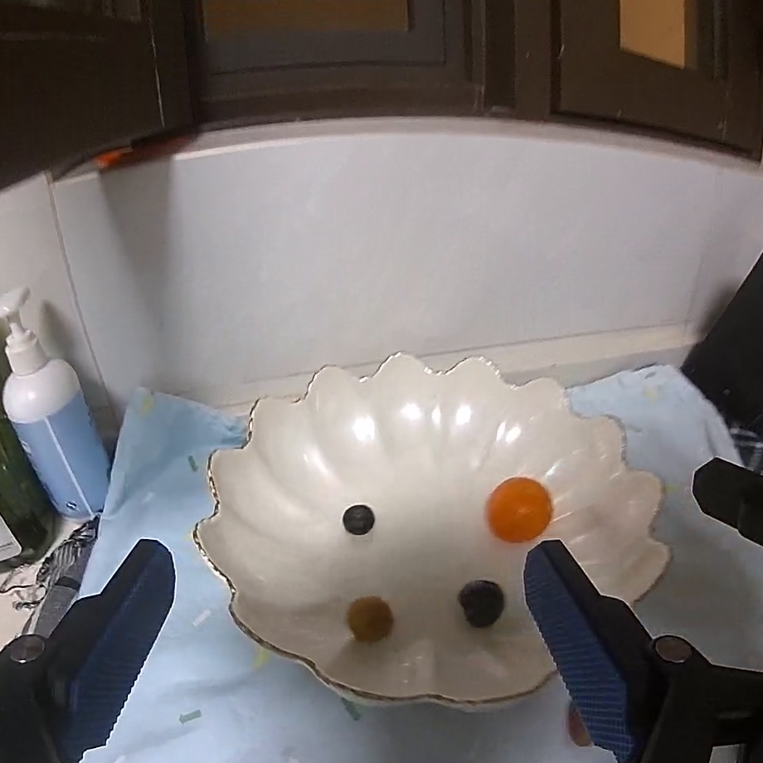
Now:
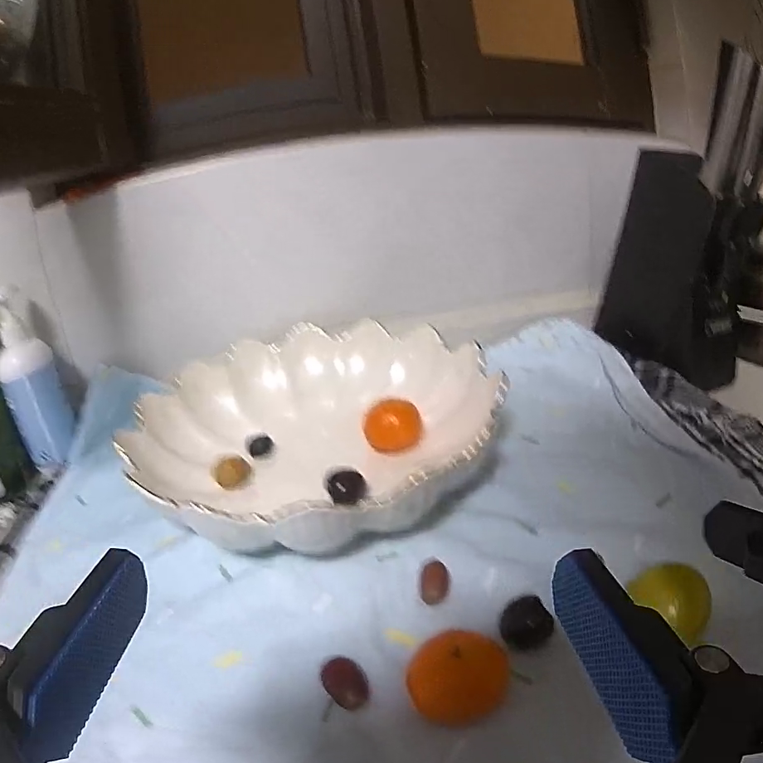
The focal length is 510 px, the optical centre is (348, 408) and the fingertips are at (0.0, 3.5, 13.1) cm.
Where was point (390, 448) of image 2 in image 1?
[517, 540]
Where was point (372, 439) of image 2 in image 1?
[500, 530]
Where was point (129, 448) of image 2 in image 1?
[208, 541]
